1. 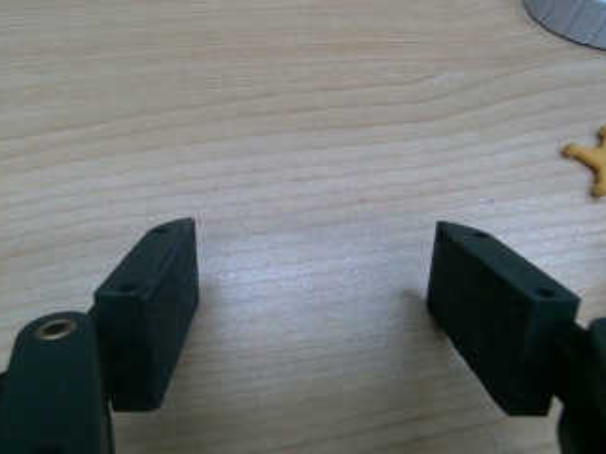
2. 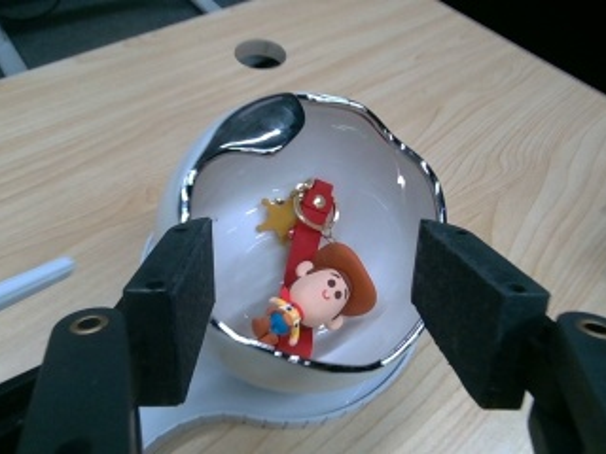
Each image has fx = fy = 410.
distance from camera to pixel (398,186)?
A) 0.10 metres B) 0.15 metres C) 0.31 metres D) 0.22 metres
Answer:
D
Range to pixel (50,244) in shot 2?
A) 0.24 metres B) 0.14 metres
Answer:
A
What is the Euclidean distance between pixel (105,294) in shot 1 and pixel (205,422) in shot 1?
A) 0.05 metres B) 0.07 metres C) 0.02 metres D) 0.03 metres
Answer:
A
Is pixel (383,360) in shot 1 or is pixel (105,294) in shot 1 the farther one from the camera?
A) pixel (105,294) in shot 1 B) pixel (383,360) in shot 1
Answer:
B
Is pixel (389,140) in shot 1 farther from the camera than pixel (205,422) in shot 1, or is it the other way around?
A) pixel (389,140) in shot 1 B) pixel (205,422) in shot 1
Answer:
A
